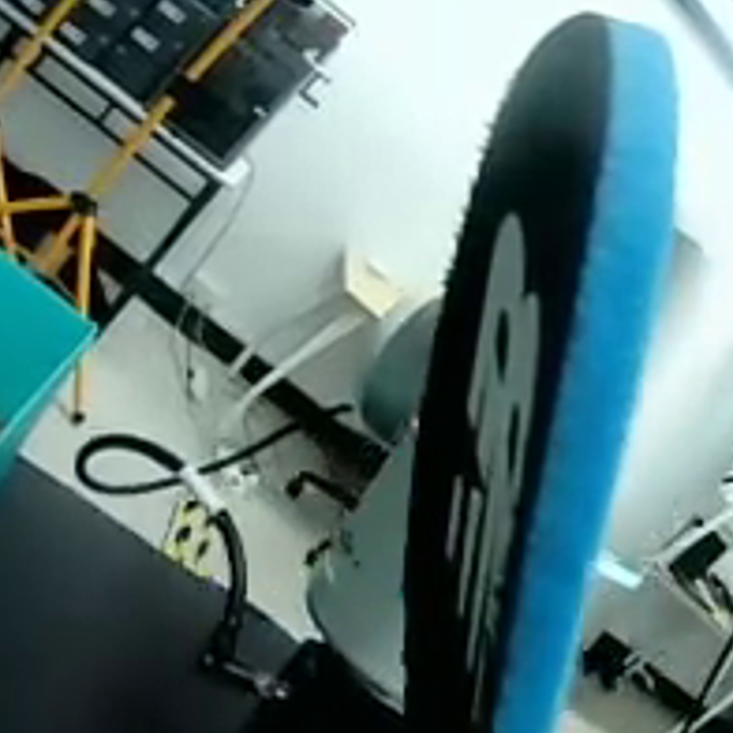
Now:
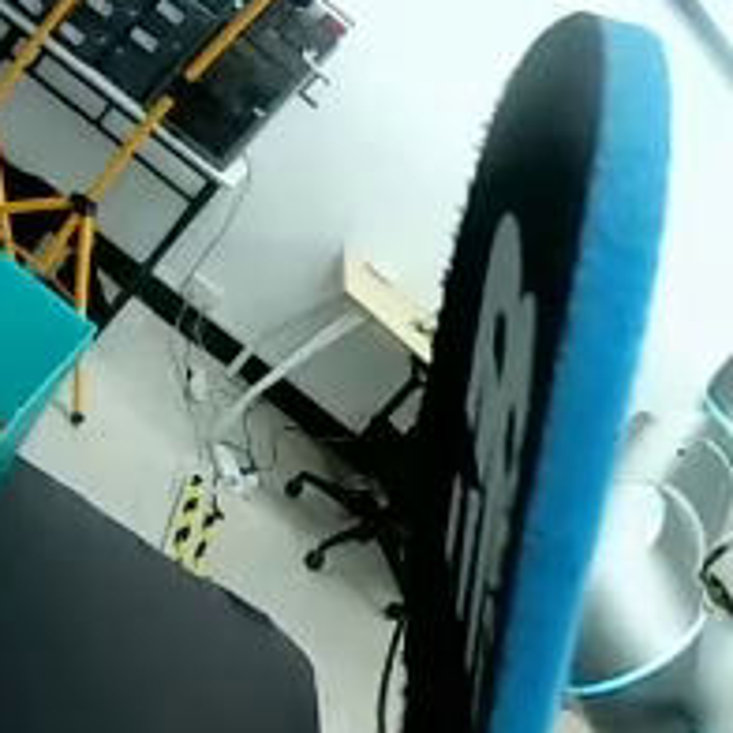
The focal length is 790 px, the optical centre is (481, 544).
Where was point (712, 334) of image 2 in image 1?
[713, 334]
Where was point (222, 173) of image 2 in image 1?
[224, 173]
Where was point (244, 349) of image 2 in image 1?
[246, 349]
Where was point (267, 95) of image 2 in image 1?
[268, 95]
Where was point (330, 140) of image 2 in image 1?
[332, 139]
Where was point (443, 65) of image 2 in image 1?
[444, 65]
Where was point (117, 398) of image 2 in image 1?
[119, 397]
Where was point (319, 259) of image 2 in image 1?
[321, 259]
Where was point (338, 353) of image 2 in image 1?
[339, 352]
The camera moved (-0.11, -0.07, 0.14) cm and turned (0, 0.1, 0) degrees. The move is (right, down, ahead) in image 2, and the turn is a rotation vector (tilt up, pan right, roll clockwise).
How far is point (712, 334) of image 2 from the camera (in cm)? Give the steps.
In image 1: (713, 334)
Lens distortion: too large to triangulate
Estimated depth ≈ 363.0 cm
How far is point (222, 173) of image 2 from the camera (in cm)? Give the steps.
In image 1: (224, 173)
Lens distortion: too large to triangulate
Estimated depth ≈ 243.6 cm
